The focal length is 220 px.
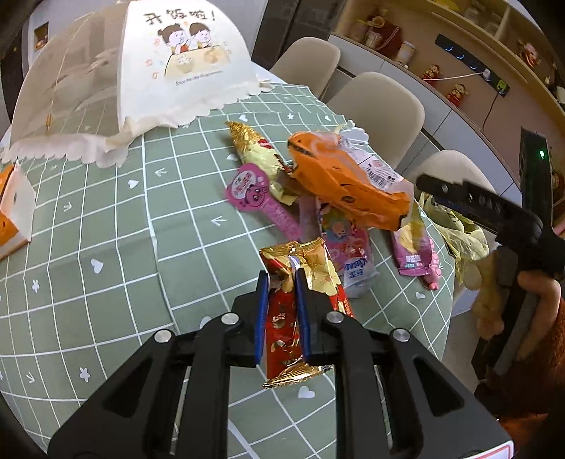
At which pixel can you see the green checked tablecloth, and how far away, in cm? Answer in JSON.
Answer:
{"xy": [106, 230], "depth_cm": 17.5}

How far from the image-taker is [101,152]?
0.211 meters

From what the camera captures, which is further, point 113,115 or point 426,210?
point 426,210

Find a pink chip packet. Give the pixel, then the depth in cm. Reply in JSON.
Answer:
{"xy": [413, 251], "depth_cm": 26.8}

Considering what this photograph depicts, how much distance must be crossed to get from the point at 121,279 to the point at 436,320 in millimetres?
389

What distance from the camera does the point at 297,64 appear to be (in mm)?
1032

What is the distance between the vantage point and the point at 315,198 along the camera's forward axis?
0.751 ft

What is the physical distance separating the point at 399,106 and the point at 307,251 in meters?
0.906

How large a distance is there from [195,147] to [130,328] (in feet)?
0.793

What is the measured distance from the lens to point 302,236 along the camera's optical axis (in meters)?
0.223

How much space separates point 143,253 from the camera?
0.586ft

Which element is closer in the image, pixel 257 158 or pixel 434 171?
pixel 257 158

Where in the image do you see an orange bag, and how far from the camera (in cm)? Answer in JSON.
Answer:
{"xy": [346, 184], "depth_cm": 19.3}

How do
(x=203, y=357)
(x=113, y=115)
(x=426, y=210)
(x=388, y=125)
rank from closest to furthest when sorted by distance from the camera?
1. (x=203, y=357)
2. (x=113, y=115)
3. (x=426, y=210)
4. (x=388, y=125)

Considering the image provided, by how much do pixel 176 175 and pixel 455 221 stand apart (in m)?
0.487

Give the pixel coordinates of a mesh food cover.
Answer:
(124, 71)

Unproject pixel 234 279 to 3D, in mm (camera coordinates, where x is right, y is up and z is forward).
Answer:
(-43, -51, 196)

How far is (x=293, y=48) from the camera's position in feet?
3.285

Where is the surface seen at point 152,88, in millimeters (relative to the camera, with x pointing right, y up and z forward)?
(-192, 205, 235)

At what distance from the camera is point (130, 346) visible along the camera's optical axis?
0.131 meters

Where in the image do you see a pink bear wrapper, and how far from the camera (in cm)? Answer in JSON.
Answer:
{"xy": [247, 187], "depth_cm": 22.6}

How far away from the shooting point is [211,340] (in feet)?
0.202

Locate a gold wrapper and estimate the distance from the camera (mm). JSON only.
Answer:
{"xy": [254, 148], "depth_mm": 261}
